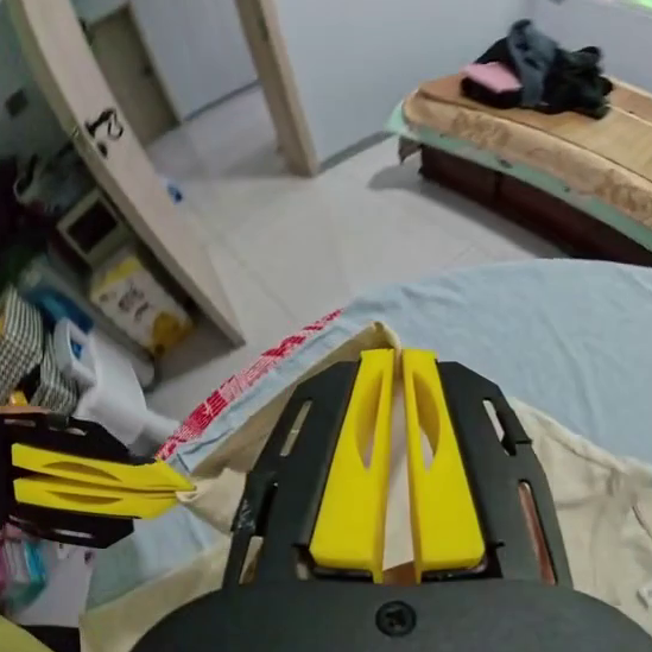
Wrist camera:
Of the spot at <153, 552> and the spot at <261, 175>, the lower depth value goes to the spot at <153, 552>.
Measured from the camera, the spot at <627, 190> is 69.7 cm away.
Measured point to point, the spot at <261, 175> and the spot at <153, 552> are 246.3 cm apart.
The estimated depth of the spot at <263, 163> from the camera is 242.4 cm.
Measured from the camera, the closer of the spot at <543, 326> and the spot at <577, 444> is the spot at <577, 444>.
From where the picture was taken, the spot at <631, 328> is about 25.2 cm away.
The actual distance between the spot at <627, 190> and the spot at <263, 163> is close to 236.3 cm.
